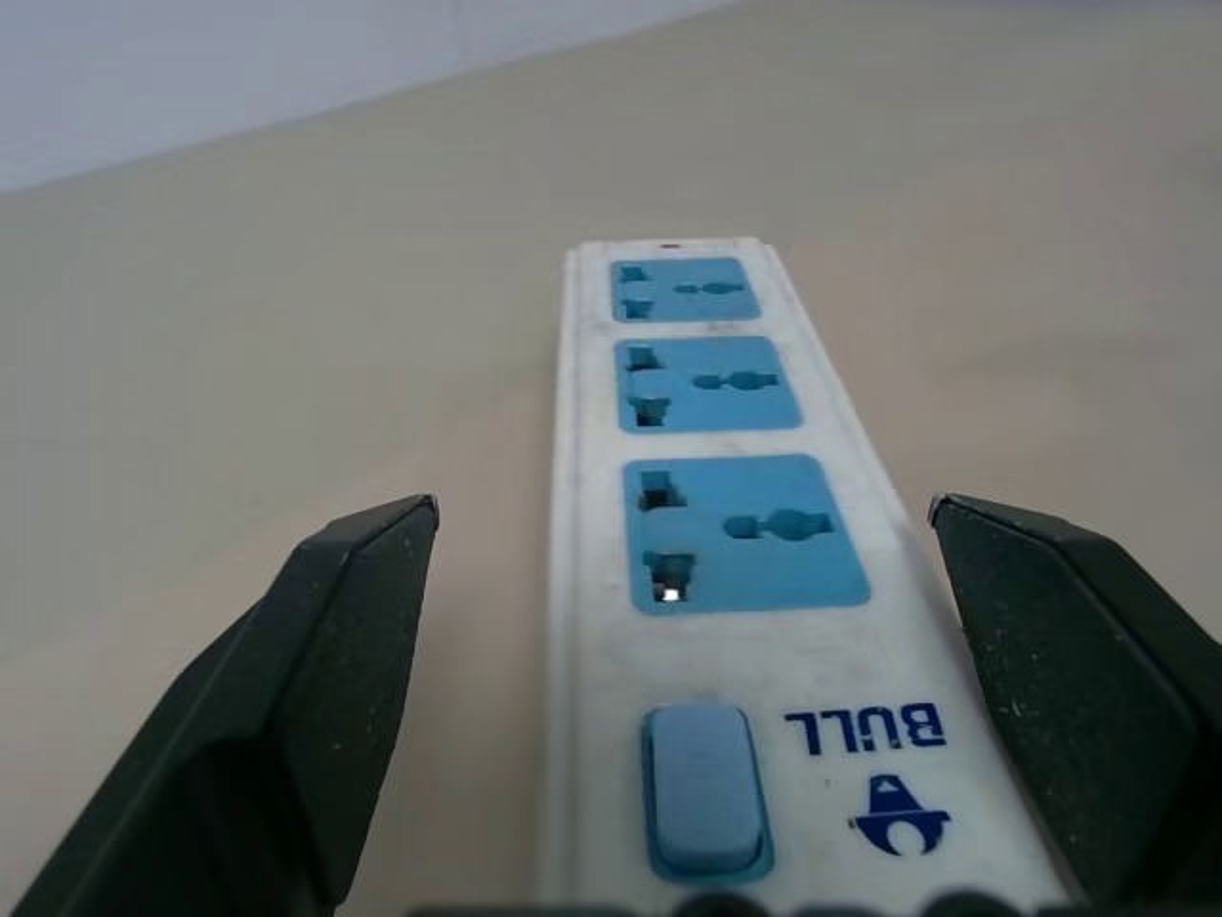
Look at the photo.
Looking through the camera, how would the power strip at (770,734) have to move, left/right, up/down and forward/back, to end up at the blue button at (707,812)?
0.8 centimetres left, then 0.5 centimetres down, then 0.9 centimetres back.
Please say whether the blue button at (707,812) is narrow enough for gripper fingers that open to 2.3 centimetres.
Yes.
